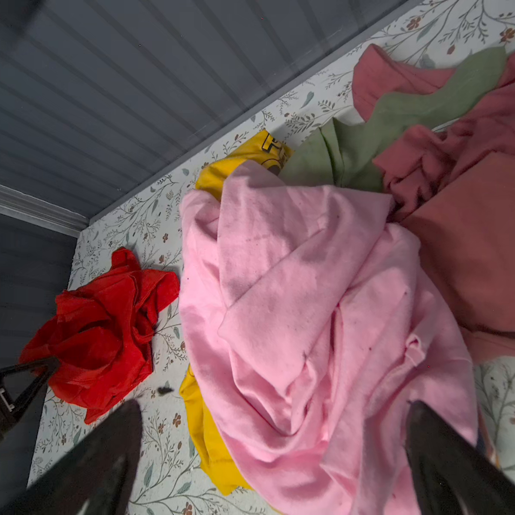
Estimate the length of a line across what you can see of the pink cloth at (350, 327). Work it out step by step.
True size ≈ 20.0 cm
Endpoints: (204, 396), (435, 289)
Size in the image = √((435 - 204)² + (396 - 289)²) = 255 px
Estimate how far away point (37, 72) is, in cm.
45.3
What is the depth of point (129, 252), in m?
0.578
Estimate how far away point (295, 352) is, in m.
0.200
